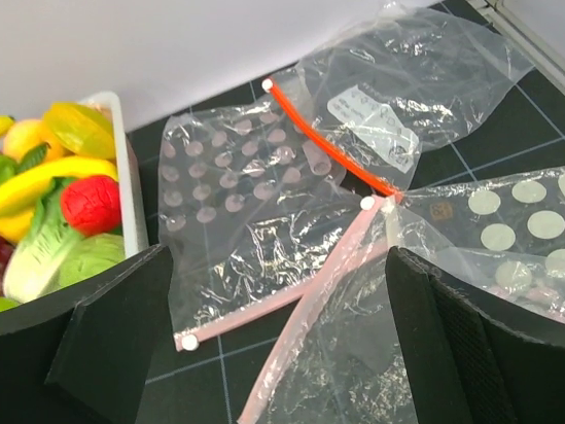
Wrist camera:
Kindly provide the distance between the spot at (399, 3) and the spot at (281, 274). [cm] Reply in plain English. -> The Euclidean distance from the spot at (399, 3) to the spot at (281, 274) measures 42.6 centimetres.
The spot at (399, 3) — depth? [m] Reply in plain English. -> The z-distance from the camera to the spot at (399, 3) is 0.573 metres.
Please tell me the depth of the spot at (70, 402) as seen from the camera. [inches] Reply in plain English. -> From the lens, the spot at (70, 402) is about 3.1 inches away.
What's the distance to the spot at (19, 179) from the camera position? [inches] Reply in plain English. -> The spot at (19, 179) sits 18.8 inches from the camera.
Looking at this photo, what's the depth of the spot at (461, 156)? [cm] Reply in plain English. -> The estimated depth of the spot at (461, 156) from the camera is 45.2 centimetres.
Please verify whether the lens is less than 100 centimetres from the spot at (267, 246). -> yes
